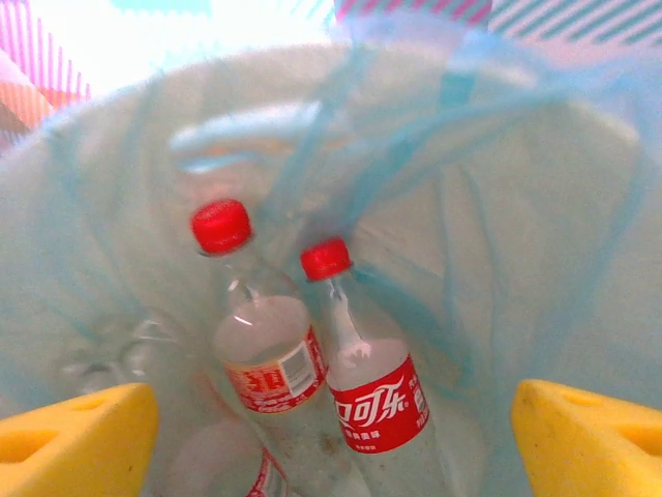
### Depth reading at the point at x=56, y=164 (cm)? Answer in a sentence.
The camera sees the point at x=56, y=164 at a depth of 15.9 cm.

### Depth reading at the point at x=481, y=29 (cm)? Answer in a sentence.
The camera sees the point at x=481, y=29 at a depth of 21.8 cm.

### Depth reading at the point at x=606, y=276 (cm)? Answer in a sentence.
The camera sees the point at x=606, y=276 at a depth of 13.0 cm.

### Depth reading at the point at x=549, y=373 (cm)? Answer in a sentence.
The camera sees the point at x=549, y=373 at a depth of 17.7 cm.

